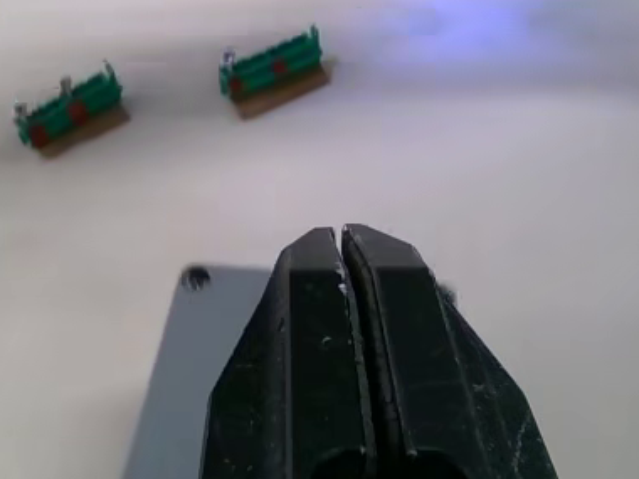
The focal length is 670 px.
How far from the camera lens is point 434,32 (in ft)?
1.021

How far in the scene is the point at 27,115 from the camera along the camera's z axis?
277mm

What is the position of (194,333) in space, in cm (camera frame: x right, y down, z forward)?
(-3.2, 2.4, 16.9)

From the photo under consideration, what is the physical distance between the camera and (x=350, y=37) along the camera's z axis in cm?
31.3

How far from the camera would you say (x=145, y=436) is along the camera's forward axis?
15.3 cm

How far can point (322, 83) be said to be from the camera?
29.6cm

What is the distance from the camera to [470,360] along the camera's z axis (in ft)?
0.226

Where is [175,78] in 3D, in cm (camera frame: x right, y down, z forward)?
(-6.8, -7.7, 30.7)

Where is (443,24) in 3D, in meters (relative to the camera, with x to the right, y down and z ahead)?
(0.059, -0.103, 0.315)

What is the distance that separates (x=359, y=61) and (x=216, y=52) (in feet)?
0.229

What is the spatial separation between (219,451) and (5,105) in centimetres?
29.5

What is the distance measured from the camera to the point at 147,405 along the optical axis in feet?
0.517

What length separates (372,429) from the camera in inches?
2.43

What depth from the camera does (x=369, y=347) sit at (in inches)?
2.77
